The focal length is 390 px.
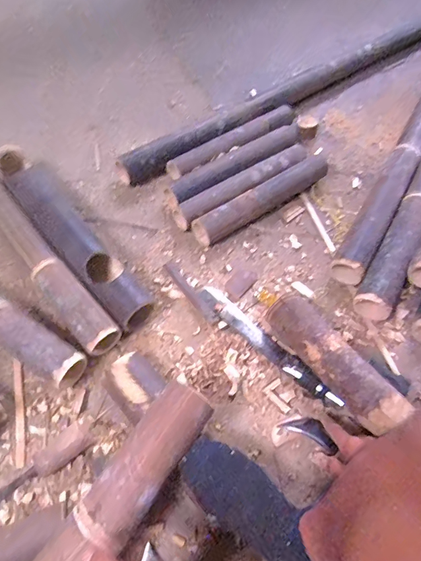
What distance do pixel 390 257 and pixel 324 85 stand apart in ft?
1.96

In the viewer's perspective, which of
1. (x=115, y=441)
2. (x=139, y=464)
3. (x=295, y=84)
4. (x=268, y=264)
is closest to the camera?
(x=139, y=464)

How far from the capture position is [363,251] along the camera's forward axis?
79.4 cm

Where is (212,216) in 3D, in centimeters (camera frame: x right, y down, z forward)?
(0.3, -13.1, 80.7)

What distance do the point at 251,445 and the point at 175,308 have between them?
0.28 m

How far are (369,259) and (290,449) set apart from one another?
15.33 inches

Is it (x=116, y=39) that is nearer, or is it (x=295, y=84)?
(x=295, y=84)

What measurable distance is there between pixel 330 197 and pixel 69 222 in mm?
594

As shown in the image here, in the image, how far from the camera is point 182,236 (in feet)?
2.79

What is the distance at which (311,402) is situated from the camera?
670mm

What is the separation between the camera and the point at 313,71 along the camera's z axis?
3.562 feet

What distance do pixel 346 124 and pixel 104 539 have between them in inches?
42.89

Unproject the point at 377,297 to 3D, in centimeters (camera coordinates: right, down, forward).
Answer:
(30.5, 3.1, 71.7)

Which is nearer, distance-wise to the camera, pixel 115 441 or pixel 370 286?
pixel 115 441

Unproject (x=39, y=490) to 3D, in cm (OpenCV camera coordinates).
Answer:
(-25.2, 31.0, 58.2)

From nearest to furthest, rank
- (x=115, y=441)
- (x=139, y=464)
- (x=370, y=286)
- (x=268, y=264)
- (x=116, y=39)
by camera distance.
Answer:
(x=139, y=464)
(x=115, y=441)
(x=370, y=286)
(x=268, y=264)
(x=116, y=39)

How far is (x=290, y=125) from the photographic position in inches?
39.55

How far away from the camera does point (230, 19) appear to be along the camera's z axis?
1.59 metres

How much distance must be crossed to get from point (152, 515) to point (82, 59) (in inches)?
49.38

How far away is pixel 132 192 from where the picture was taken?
90.3 cm

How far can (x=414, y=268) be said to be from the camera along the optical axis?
748mm

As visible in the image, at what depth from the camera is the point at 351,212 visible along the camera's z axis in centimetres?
92.7

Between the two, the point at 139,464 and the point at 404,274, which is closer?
the point at 139,464
